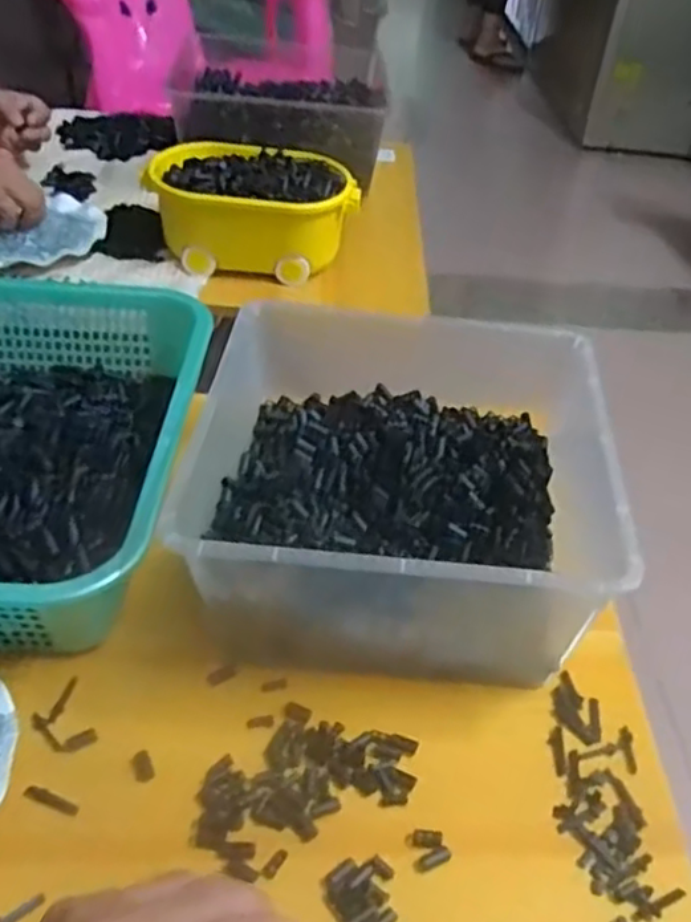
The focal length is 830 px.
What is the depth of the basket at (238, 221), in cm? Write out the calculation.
Edges: (140, 183), (359, 207)
Physical span ≈ 27.7 cm
Span in pixels = sqrt((359 - 140)^2 + (207 - 183)^2) = 220 px
Depth = focal length * physical span / span in pixels = 830 * 27.7 / 220 = 104.5 cm
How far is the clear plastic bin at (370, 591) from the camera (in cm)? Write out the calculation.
Edges: (158, 524), (634, 524)
Physical span ≈ 37.9 cm
Span in pixels = 634 - 158 = 476 px
Depth = focal length * physical span / span in pixels = 830 * 37.9 / 476 = 66.1 cm
